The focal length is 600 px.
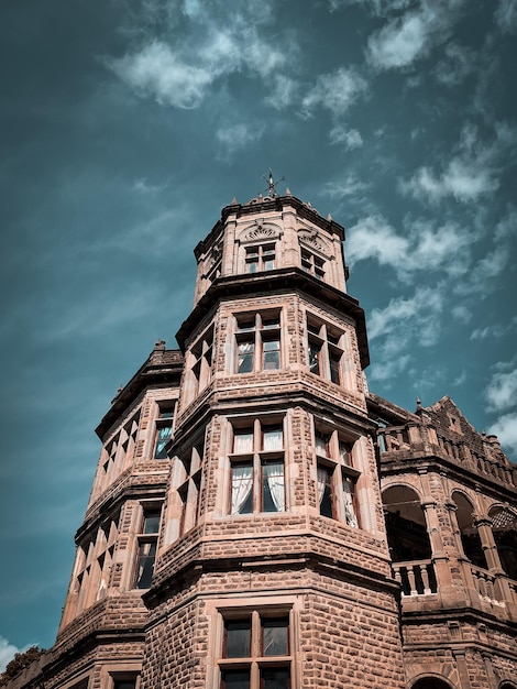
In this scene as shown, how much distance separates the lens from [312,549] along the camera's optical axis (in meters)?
11.9

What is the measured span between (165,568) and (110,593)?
3763mm

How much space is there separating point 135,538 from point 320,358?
7405mm

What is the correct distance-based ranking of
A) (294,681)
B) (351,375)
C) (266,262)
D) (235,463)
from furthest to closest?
(266,262), (351,375), (235,463), (294,681)

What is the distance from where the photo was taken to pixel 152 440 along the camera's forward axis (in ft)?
64.5

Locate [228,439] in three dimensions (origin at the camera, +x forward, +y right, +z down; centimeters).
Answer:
(1416, -71, 223)

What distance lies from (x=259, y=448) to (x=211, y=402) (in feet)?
5.79

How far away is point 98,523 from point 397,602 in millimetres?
10408

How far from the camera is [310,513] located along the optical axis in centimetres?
1252

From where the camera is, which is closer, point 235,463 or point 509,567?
point 235,463

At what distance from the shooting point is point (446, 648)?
53.0ft

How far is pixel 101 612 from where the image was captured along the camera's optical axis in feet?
53.2

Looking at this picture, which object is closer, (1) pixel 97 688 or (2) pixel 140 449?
(1) pixel 97 688

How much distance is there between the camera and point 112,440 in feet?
73.3

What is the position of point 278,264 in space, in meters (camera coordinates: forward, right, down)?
(18.98, 0.64, -2.51)

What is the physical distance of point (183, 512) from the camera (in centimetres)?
1452

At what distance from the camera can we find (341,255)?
21.2 m

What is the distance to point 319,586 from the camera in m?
11.6

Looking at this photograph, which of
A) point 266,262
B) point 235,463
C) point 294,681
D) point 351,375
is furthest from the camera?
point 266,262

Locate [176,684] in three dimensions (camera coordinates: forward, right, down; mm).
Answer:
(11039, -1498, 6203)

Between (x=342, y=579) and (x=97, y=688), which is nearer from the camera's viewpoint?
(x=342, y=579)

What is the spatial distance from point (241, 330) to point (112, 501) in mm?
6977

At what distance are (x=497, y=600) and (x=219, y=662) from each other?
413 inches
